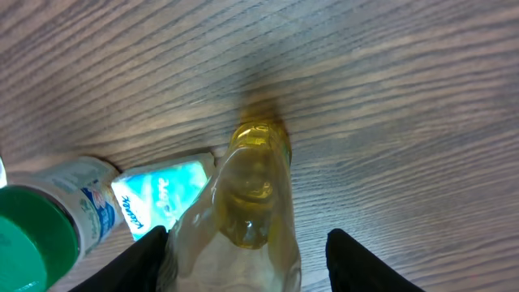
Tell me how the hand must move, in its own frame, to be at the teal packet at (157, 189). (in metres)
Left 0.070 metres, down 0.033 metres and forward 0.081 metres
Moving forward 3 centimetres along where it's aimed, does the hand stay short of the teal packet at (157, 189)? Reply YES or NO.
YES
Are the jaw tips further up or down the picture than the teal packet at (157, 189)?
Down
